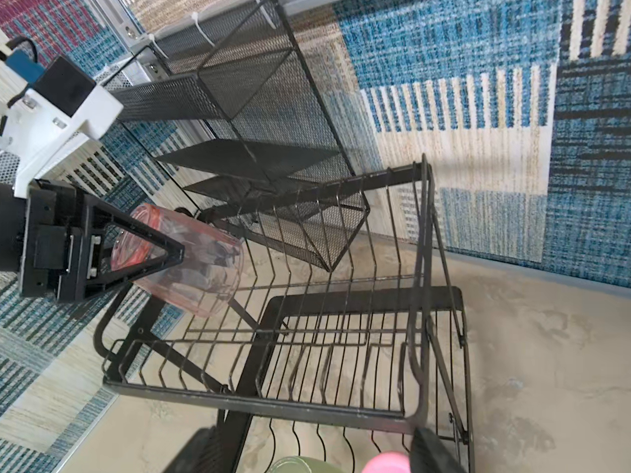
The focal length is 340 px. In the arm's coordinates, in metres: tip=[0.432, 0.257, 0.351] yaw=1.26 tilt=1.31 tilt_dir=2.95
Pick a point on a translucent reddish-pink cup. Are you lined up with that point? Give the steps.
Translucent reddish-pink cup: at (197, 270)
Spot straight below the gripper: below the picture
Gap right in the picture ≈ -0.139 m
Gap up in the picture ≈ 0.181 m
Picture right, in the arm's axes = (cos(yaw), sin(yaw)) = (cos(1.26), sin(1.26)) = (0.306, 0.952)
Picture up, in the arm's axes = (-sin(yaw), cos(yaw)) = (-0.952, 0.306)
Move = gap right · picture right + gap up · picture up = -0.139 · (0.306, 0.952) + 0.181 · (-0.952, 0.306) = (-0.215, -0.077) m
Goal = tip + move = (0.432, 0.257) + (-0.215, -0.077) = (0.217, 0.180) m
Length of the move = √((-0.215)² + (-0.077)²) = 0.228 m
Lined up (within 0.02 m)? 0.228 ≥ 0.02, so no
